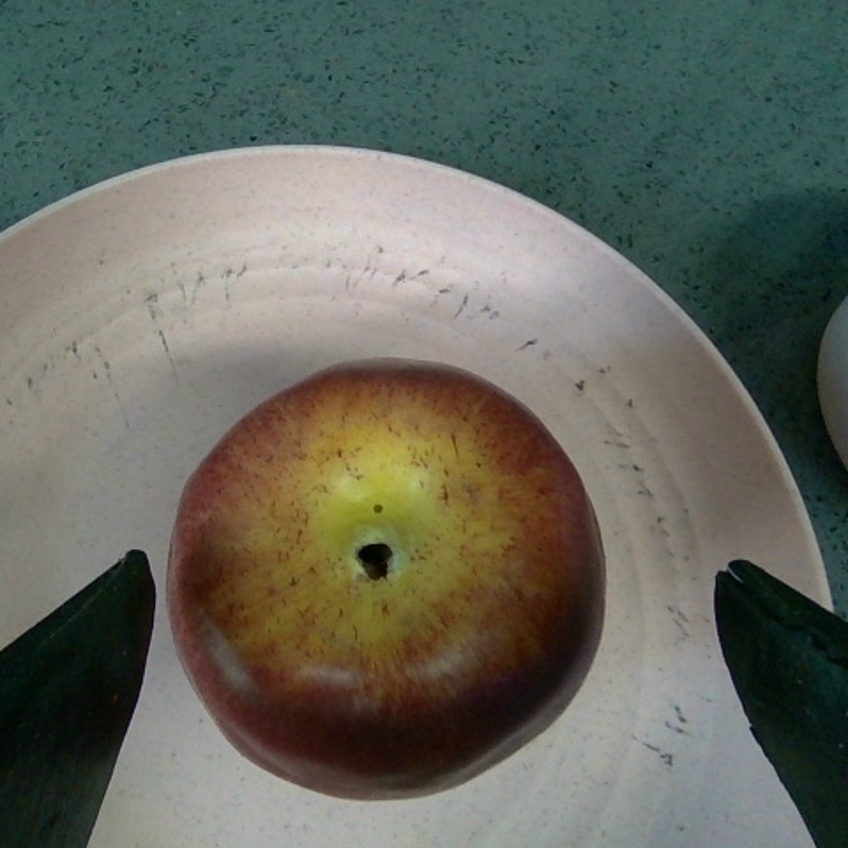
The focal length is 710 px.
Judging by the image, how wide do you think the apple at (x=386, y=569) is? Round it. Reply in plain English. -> For the apple at (x=386, y=569), the width is 7 centimetres.
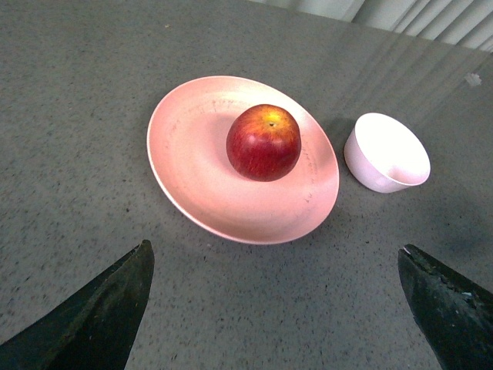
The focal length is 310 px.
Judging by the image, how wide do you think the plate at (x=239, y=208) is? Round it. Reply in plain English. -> For the plate at (x=239, y=208), the width is 22 centimetres.
